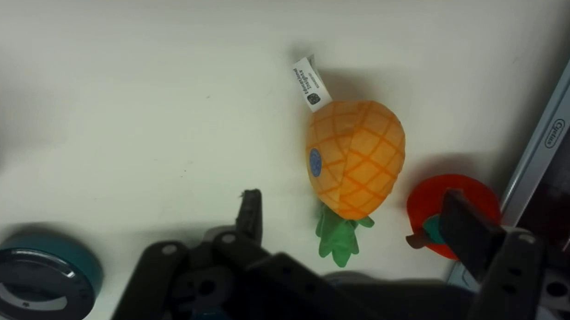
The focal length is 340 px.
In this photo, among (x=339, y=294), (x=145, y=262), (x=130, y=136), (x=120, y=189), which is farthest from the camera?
(x=120, y=189)

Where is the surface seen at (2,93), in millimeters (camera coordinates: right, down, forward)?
(-238, -56, 287)

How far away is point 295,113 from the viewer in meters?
0.313

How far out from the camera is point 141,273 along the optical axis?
0.098 meters

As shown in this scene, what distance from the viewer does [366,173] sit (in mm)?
248

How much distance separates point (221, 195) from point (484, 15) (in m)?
0.287

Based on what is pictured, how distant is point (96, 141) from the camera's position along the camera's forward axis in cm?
31.1

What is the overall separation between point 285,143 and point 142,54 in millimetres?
145

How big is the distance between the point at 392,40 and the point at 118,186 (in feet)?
0.949

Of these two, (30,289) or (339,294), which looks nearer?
(339,294)

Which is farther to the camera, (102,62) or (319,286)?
(102,62)

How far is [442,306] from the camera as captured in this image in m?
0.087

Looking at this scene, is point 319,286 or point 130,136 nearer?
point 319,286

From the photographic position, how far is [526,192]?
1.015 feet

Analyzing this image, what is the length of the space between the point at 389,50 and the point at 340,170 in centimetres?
12.2

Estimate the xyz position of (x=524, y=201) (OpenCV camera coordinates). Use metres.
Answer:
(0.221, 0.039, 0.312)

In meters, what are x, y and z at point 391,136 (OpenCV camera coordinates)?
(0.079, -0.017, 0.252)

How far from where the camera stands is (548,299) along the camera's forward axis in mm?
114

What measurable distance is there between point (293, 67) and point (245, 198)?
6.22 inches

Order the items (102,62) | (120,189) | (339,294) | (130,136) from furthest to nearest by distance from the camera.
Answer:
(120,189) → (130,136) → (102,62) → (339,294)

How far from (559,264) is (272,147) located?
0.798 ft

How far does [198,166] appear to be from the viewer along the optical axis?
330 mm

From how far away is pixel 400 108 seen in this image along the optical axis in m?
0.318
